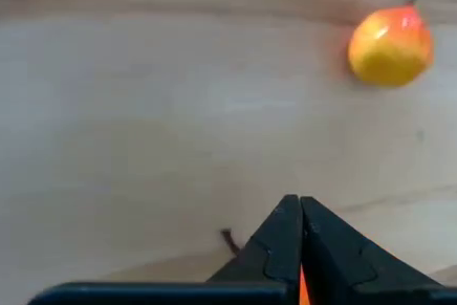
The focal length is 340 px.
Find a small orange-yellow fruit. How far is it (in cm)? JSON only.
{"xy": [391, 47], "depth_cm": 12.0}
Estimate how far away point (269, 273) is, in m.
0.06
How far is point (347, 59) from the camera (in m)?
0.14
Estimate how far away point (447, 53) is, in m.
0.17
